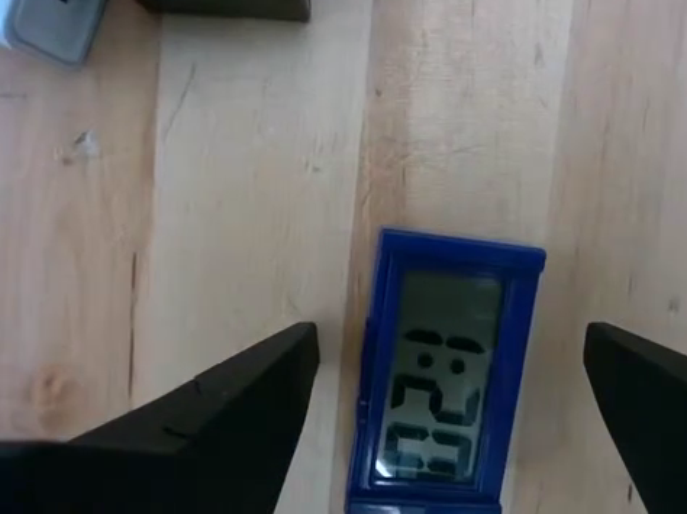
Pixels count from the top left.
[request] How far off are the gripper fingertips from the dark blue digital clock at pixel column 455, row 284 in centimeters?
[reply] 2.4cm, roughly.
